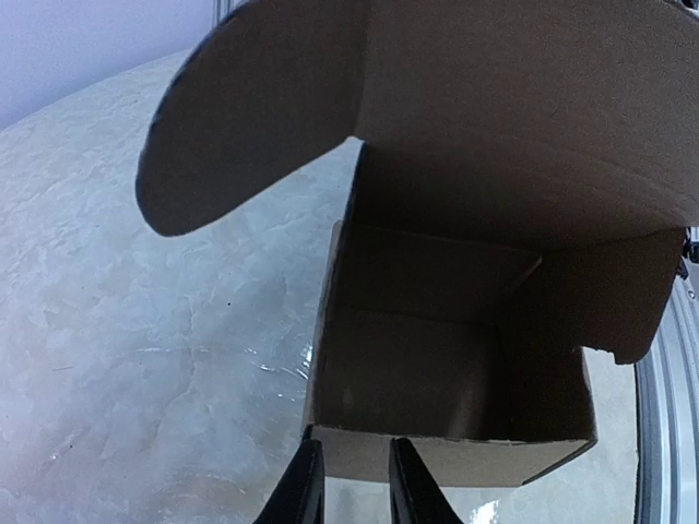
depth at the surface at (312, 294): 228 mm
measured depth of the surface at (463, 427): 174 mm
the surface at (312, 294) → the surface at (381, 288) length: 46 mm
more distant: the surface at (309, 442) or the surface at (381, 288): The surface at (381, 288)
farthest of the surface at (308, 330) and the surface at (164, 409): The surface at (308, 330)
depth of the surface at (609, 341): 123 mm
